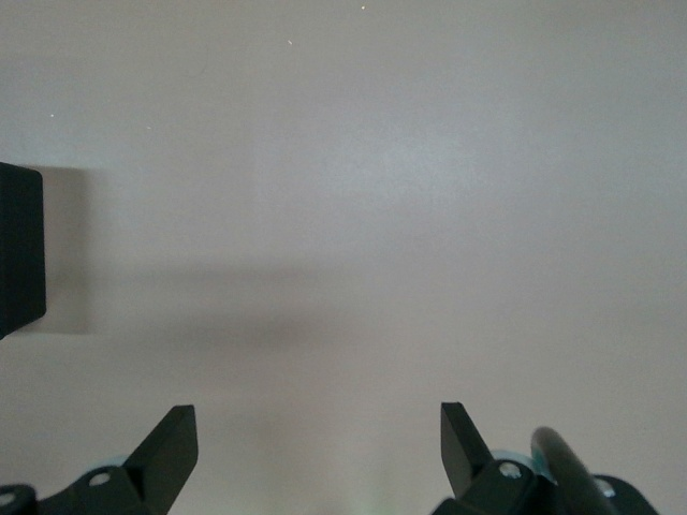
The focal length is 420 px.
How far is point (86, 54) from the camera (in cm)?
59.1
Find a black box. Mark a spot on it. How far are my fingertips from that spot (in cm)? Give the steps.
Where the fingertips would meet: at (318, 410), depth ~ 16.4 cm
Black box: at (23, 238), depth ~ 56.2 cm
Ahead = object depth - fingertip depth = 56.2 - 16.4 = 39.8 cm
Right of the fingertips ~ -43.1 cm
Down from the fingertips ~ -8.8 cm
Distance = sqrt(ahead**2 + right**2 + down**2) = sqrt(39.8**2 + (-43.1)**2 + (-8.8)**2) = 59.3 cm
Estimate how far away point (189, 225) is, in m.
0.63
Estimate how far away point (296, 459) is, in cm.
67.7
